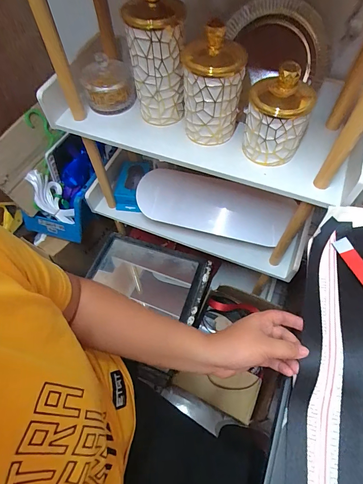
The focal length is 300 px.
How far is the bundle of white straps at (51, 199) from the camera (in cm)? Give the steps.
Endpoints: (34, 169), (63, 223)
Real size ≈ 18.9 cm
Size in the image = sqrt((63 - 34)^2 + (223 - 169)^2) = 61 px
Distance from the camera = focal length * real size / size in the image = 300 * 18.9 / 61 = 93.0 cm
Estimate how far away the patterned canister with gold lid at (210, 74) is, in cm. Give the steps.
Endpoints: (213, 18), (221, 144)
Real size ≈ 22.5 cm
Size in the image = sqrt((221 - 213)^2 + (144 - 18)^2) = 126 px
Distance from the camera = focal length * real size / size in the image = 300 * 22.5 / 126 = 53.6 cm
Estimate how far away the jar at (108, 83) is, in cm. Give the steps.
Endpoints: (104, 53), (104, 114)
Real size ≈ 13.1 cm
Size in the image = 114 - 53 = 61 px
Distance from the camera = focal length * real size / size in the image = 300 * 13.1 / 61 = 64.4 cm
